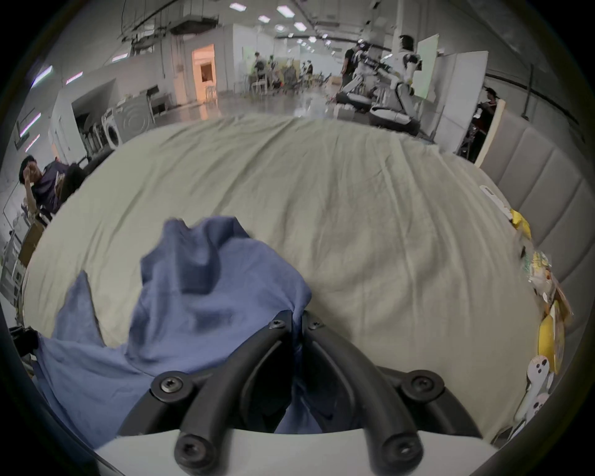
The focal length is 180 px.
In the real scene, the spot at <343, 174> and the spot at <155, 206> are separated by three hundred thirty-four millimetres, point to point.
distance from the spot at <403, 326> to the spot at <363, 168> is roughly two hundred eighty-two millimetres
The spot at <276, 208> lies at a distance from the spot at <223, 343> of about one hundred seventy millimetres.
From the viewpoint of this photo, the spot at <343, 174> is two hundred ninety-one millimetres away.
